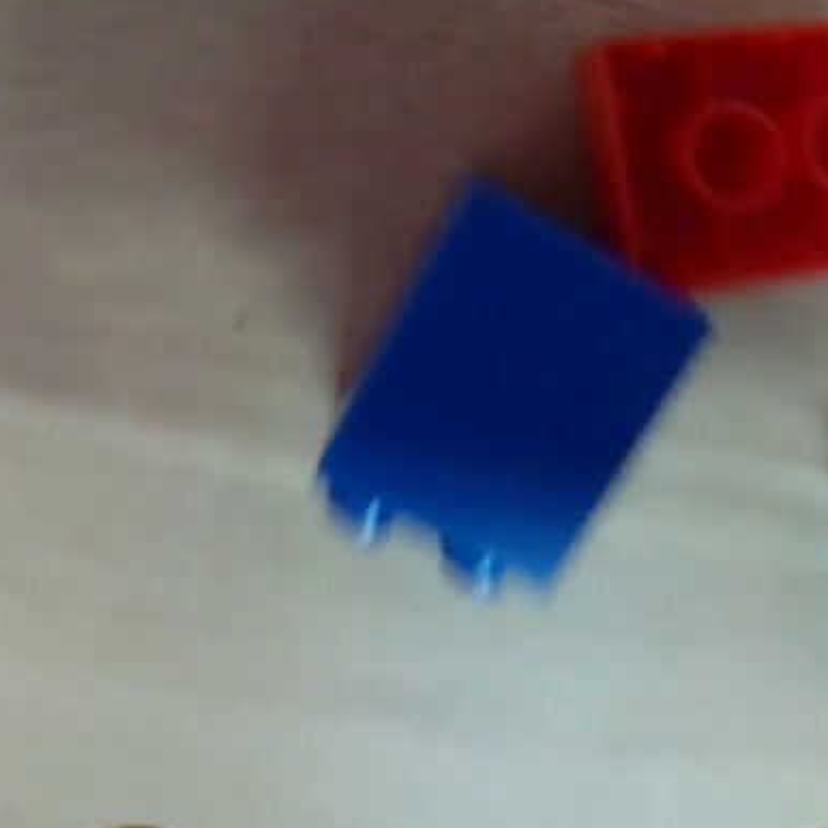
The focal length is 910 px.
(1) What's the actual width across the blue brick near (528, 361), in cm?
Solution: 3.1 cm
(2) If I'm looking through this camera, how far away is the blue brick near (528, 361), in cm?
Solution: 9.8 cm
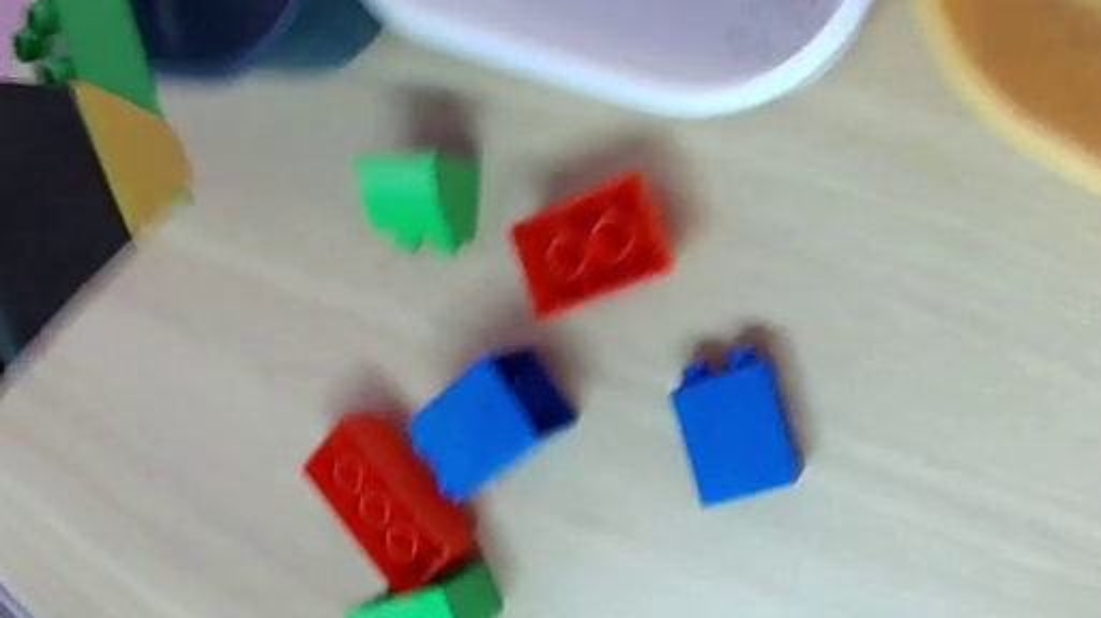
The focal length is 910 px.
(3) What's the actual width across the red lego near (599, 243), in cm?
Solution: 3.1 cm
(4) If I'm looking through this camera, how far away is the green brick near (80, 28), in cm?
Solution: 20.6 cm
